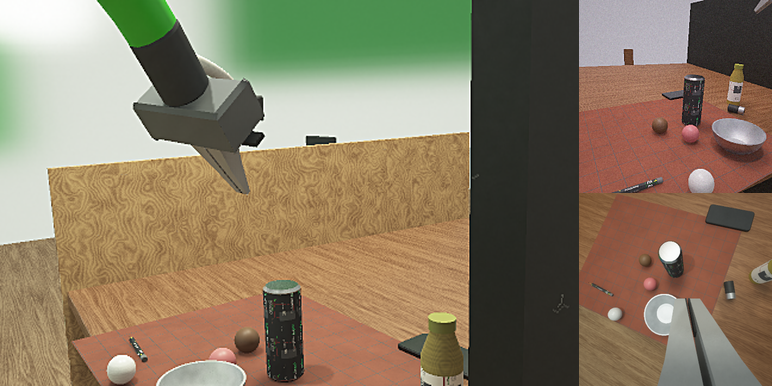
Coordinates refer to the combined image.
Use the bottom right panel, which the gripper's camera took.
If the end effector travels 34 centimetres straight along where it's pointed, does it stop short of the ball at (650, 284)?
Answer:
no
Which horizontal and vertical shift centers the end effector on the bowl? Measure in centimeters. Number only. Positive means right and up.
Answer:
[-5.1, -20.1]
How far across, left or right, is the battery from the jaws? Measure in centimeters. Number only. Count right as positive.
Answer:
+14.9
